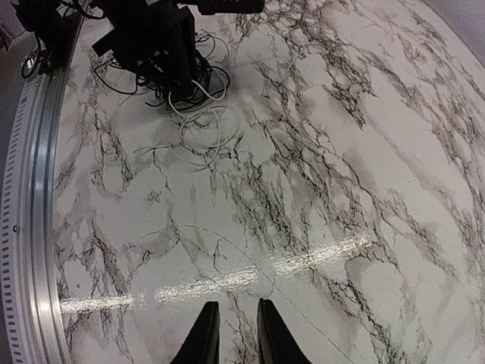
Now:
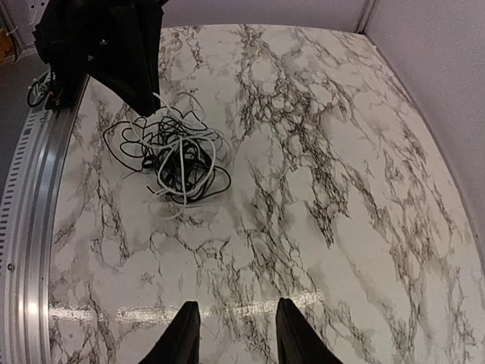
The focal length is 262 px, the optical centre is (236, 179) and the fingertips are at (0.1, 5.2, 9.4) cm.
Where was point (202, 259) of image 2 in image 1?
[215, 162]
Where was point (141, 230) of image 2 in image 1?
[143, 147]
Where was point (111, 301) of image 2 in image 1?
[116, 234]
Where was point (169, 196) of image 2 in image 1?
[169, 106]
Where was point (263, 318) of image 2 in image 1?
[299, 220]
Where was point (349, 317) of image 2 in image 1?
[405, 208]
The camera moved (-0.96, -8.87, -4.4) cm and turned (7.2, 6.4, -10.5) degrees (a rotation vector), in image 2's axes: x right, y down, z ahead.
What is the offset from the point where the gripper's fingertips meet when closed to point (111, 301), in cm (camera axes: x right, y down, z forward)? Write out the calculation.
Match in image 1: (116, 234)
Lens distortion: too large to triangulate
Depth ≈ 27.2 cm
Right of the camera ≈ -15.4 cm
Down from the camera ≈ 14.9 cm
Offset = (right, down, depth) − fingertips = (-15.4, 14.9, 27.2) − (0.1, 5.2, 9.4) = (-15.5, 9.7, 17.8) cm
Between the fingers? no
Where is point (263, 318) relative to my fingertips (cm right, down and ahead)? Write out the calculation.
Match in image 1: (299, 220)
Lens distortion: too large to triangulate
Depth ≈ 27.9 cm
Right of the camera ≈ 3.2 cm
Down from the camera ≈ 16.3 cm
Offset = (right, down, depth) − fingertips = (3.2, 16.3, 27.9) − (0.1, 5.2, 9.4) = (3.1, 11.1, 18.5) cm
Between the fingers? no
